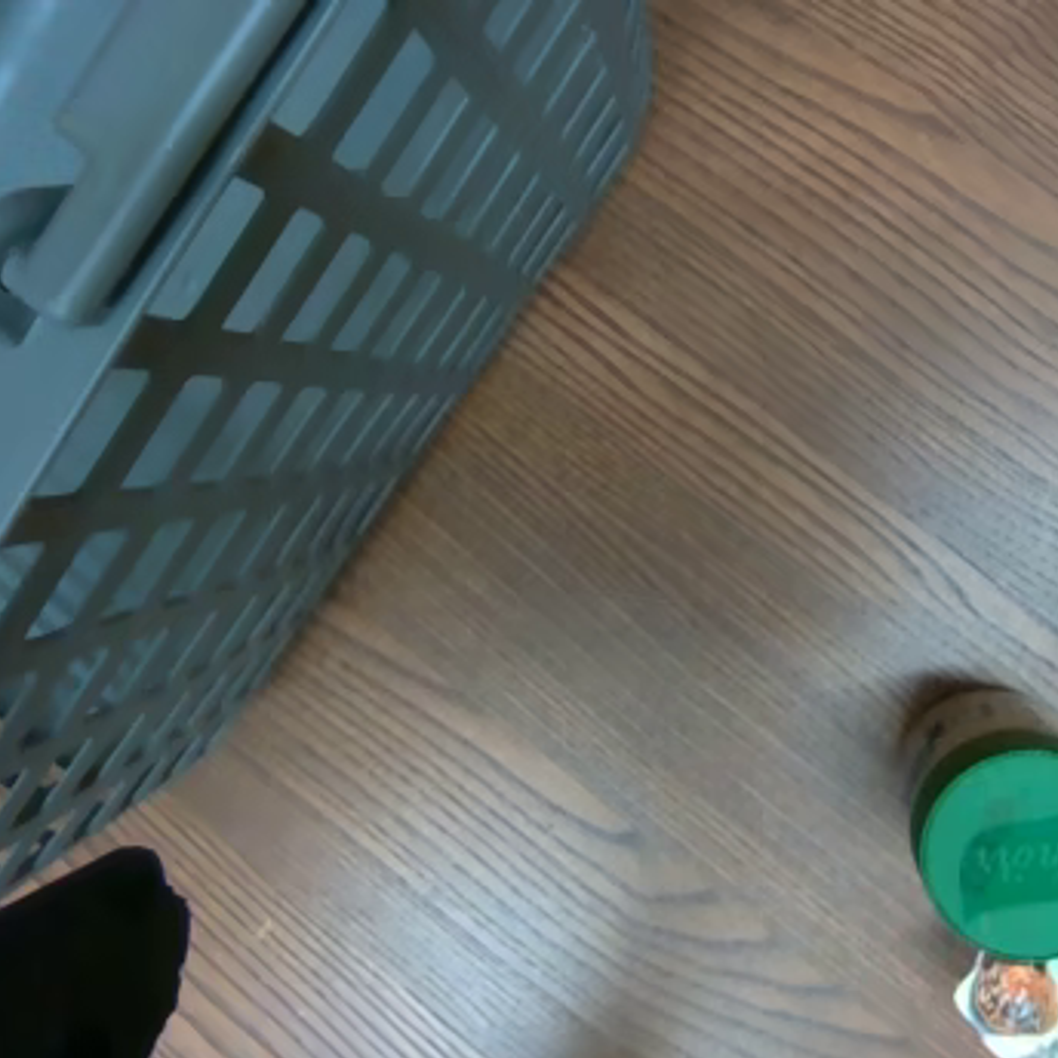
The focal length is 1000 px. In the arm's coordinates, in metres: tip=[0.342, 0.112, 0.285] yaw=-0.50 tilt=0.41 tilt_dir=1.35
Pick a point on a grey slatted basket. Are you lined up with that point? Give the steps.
Grey slatted basket: at (121, 250)
Spot straight below the gripper: (755, 596)
Error right in the image ≈ -0.080 m
Error up in the image ≈ 0.072 m
Image right, in the arm's axes = (cos(yaw), sin(yaw)) = (cos(-0.50), sin(-0.50)) = (0.878, -0.479)
Image up, in the arm's axes = (-sin(yaw), cos(yaw)) = (0.479, 0.878)
Move = error right × image right + error up × image up = -0.080 × (0.878, -0.479) + 0.072 × (0.479, 0.878) = (-0.036, 0.102) m
Goal = tip + move = (0.342, 0.112) + (-0.036, 0.102) = (0.306, 0.214) m
Distance to move = √((-0.036)² + 0.102²) = 0.108 m
Lined up (within 0.02 m)? 0.108 ≥ 0.02, so no
